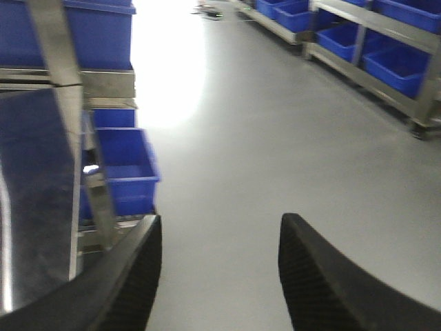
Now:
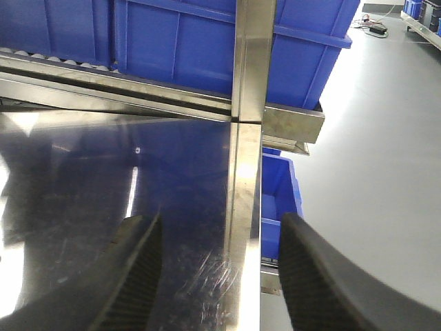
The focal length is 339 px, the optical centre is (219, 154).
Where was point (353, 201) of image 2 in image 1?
[212, 158]
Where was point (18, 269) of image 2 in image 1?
out of view
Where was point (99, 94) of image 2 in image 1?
out of view
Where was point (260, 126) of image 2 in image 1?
[80, 87]
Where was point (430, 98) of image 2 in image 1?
[261, 64]
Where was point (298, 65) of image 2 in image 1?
[101, 34]
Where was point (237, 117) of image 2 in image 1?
[58, 83]
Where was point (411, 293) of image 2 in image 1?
[264, 212]
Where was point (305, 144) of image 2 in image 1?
[132, 100]
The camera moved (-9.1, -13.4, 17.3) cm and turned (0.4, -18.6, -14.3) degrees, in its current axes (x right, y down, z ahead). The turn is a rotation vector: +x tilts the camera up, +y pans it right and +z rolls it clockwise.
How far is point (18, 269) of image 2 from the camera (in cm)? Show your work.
In image 1: out of view, so can't triangulate
Estimated depth ≈ 38.1 cm
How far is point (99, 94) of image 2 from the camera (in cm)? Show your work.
In image 1: out of view, so can't triangulate
Estimated depth ≈ 68.4 cm
